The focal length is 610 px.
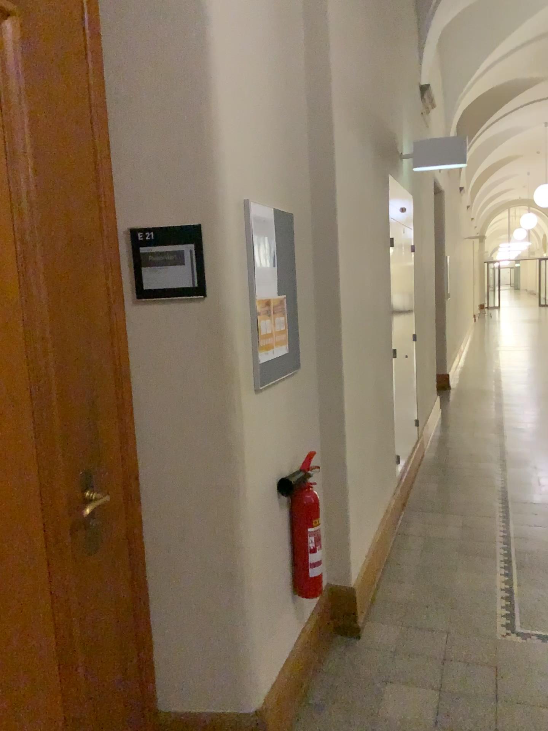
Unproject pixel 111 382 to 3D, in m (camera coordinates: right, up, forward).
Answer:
(-0.47, -0.07, 1.78)

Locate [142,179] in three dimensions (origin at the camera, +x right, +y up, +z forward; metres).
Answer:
(-0.38, 0.51, 1.75)

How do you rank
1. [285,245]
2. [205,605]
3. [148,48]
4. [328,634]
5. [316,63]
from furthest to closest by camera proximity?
[328,634], [316,63], [285,245], [205,605], [148,48]

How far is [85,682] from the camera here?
160cm

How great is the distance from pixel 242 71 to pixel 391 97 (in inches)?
89.4

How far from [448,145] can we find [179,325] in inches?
126

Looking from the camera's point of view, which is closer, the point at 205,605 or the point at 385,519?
the point at 205,605

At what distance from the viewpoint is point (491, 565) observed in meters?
3.20

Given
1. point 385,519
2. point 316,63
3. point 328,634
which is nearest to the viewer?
point 316,63

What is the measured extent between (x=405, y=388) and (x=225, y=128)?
10.5 feet

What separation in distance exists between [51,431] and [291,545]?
1.08 m

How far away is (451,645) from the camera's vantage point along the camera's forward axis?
2541 millimetres

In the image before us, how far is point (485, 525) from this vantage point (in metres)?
3.71

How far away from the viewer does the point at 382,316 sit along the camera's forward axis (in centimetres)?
346

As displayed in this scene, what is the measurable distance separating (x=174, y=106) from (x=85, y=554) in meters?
1.26

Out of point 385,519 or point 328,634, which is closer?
point 328,634

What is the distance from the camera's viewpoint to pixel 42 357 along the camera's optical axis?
4.77 feet

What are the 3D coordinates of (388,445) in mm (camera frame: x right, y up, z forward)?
(709, -540, 3717)

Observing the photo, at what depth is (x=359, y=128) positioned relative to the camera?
10.2ft

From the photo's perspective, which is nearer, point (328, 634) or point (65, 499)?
point (65, 499)

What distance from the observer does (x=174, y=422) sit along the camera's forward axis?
1.83 metres

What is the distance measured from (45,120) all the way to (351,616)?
232 cm

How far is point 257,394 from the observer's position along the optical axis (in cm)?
204
